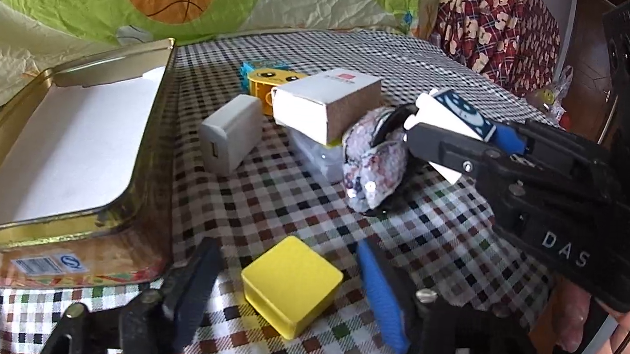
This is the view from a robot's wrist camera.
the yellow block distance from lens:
3.7 in
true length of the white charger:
2.2 in
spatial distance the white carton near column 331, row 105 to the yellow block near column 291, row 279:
3.8 in
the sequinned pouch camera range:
5.2 in
